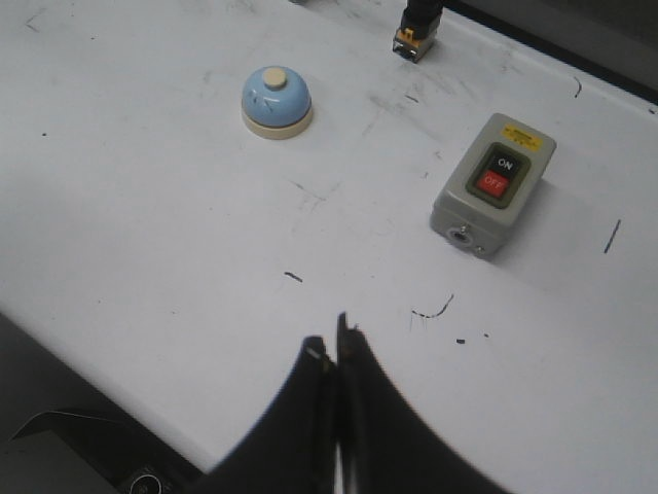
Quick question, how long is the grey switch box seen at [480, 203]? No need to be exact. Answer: It measures roughly 4 inches.
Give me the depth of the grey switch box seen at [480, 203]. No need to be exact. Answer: It's about 14 inches away.
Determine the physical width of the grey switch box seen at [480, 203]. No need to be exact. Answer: That'd be about 2 inches.
